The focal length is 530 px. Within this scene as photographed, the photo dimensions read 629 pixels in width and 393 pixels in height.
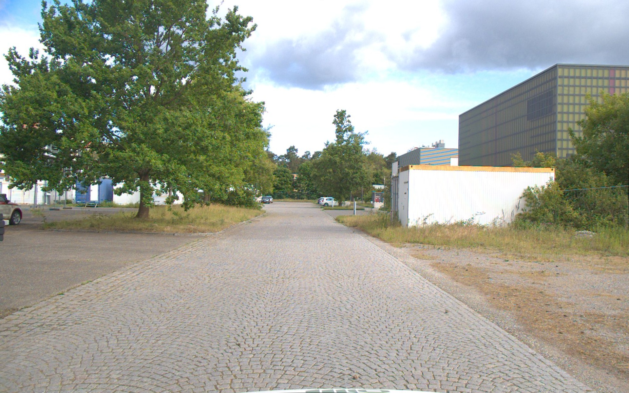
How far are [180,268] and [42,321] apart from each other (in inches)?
191

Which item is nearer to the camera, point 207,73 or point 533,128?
point 207,73

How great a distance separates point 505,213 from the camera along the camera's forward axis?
70.9 feet

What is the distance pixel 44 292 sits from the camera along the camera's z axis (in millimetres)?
8162

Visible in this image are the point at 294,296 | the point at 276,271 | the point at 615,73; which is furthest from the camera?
the point at 615,73

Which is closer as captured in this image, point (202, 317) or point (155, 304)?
point (202, 317)

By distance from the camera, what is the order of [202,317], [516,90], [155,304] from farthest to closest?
[516,90], [155,304], [202,317]

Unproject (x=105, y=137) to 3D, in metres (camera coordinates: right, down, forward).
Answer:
(-8.59, -2.13, 21.19)

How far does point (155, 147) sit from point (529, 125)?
29.8 m

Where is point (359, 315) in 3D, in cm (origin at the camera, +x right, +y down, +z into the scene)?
(52, 153, 691)

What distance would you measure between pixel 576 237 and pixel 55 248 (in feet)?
53.0

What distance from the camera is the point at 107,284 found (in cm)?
944

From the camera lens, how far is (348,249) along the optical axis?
16064mm

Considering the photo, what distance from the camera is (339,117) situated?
255ft

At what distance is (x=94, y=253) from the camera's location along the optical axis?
45.8 ft

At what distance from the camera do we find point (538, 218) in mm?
21329

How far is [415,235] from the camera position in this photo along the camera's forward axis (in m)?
19.5

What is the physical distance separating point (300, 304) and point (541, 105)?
36101 millimetres

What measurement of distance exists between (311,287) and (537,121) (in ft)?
115

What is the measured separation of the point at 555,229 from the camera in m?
20.1

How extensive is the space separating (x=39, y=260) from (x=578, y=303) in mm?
11008

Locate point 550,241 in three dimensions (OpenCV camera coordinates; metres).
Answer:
(8.12, 1.60, 18.62)
